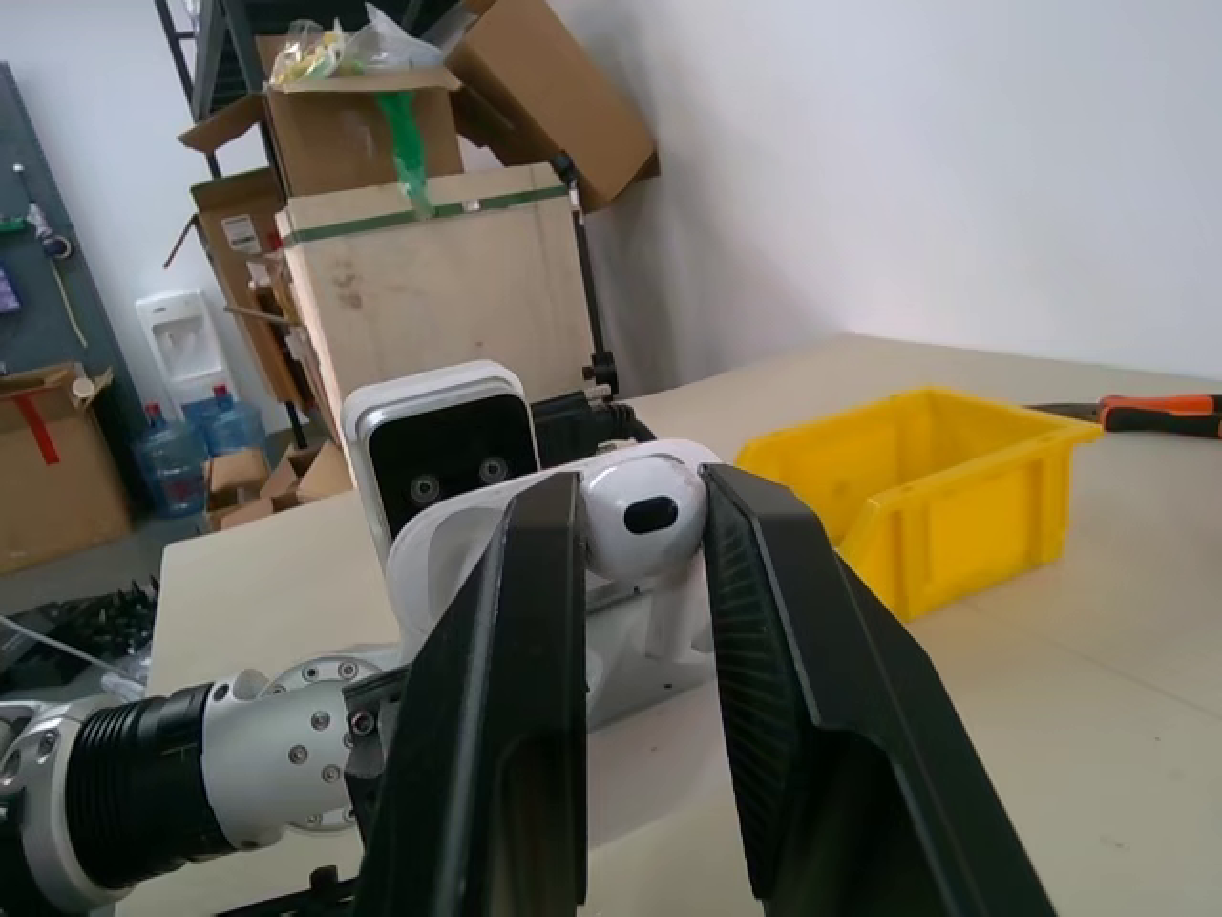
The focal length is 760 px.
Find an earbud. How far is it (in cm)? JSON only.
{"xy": [642, 501], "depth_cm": 9.4}
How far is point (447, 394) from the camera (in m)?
0.192
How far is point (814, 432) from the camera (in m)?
0.474
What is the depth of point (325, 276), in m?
1.015
